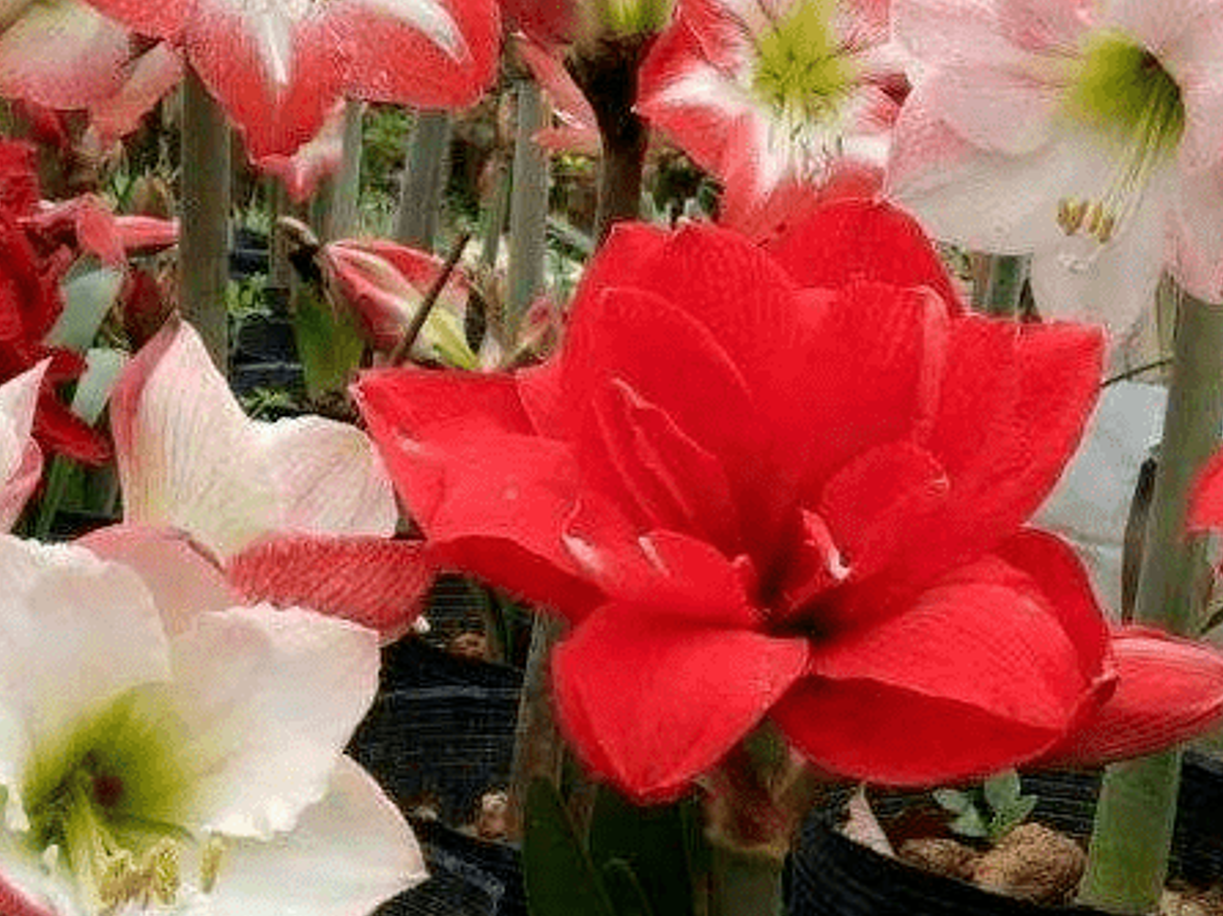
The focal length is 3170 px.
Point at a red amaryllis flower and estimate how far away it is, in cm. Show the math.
Location: (777, 505)
Edges: (360, 388), (1213, 689)
Size in the image = sqrt((1213 - 360)**2 + (689 - 388)**2) = 905 px
Physical size ~ 18.9 cm
Depth = focal length * physical size / size in the image = 3170 * 18.9 / 905 = 66.2 cm
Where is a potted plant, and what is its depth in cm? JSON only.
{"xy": [739, 692], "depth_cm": 62.2}
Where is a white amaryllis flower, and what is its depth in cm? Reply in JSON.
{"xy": [143, 785], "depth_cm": 65.2}
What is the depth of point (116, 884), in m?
0.64
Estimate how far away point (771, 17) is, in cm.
100.2
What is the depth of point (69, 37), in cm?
92.8
